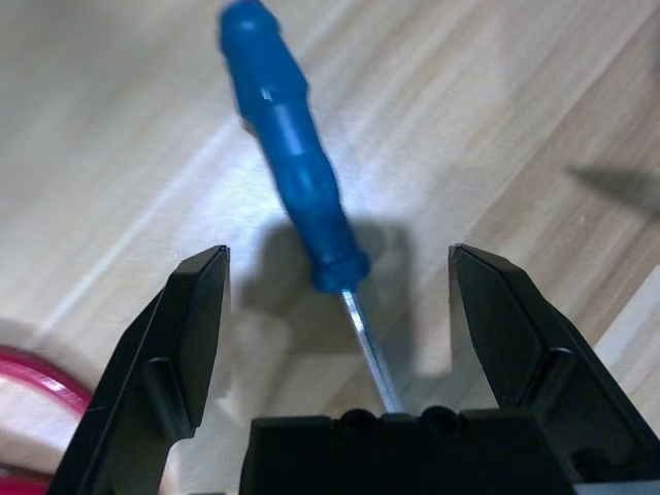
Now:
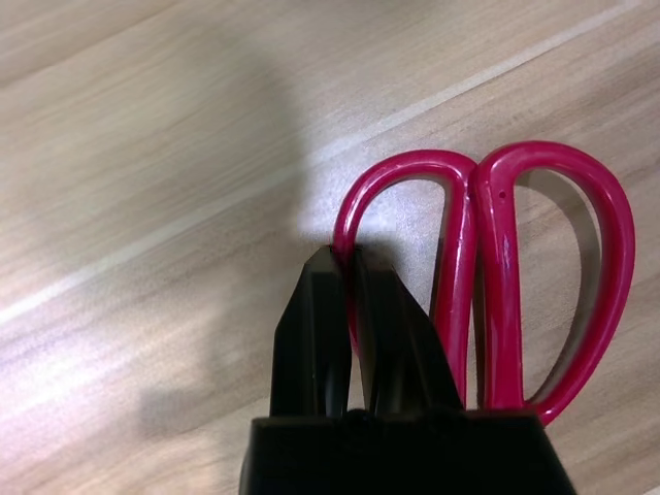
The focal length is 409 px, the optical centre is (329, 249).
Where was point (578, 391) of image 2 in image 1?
out of view
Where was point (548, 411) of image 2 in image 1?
out of view
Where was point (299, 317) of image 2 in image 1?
on the gripper
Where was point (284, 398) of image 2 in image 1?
on the gripper
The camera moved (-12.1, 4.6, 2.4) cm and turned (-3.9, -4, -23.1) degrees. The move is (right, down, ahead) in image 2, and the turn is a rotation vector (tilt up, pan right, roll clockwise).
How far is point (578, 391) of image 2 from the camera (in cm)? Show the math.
Same point in image 1: out of view, so can't triangulate
Depth ≈ 13.9 cm
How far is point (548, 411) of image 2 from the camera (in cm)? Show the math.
Same point in image 1: out of view, so can't triangulate
Depth ≈ 14.0 cm
